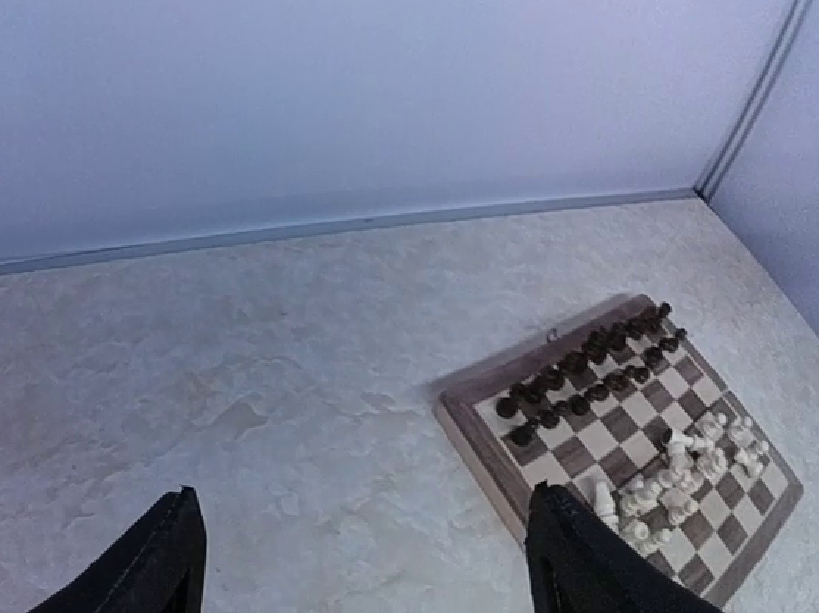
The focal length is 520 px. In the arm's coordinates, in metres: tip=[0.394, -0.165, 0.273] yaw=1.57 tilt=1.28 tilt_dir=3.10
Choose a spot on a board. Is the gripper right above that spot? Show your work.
Board: pixel (609, 444)
Spot straight below the gripper: below the picture
Gap right in the picture ≈ 0.242 m
Gap up in the picture ≈ 0.135 m
Picture right, in the arm's axes = (cos(yaw), sin(yaw)) = (cos(1.57), sin(1.57)) = (0.001, 1.000)
Picture up, in the arm's axes = (-sin(yaw), cos(yaw)) = (-1.000, 0.001)
Move = gap right × picture right + gap up × picture up = 0.242 × (0.001, 1.000) + 0.135 × (-1.000, 0.001) = (-0.135, 0.242) m
New position = tip + move = (0.394, -0.165) + (-0.135, 0.242) = (0.259, 0.077) m
Length of the move = √((-0.135)² + 0.242²) = 0.277 m
Lined up (within 0.02 m)? 0.277 ≥ 0.02, so no
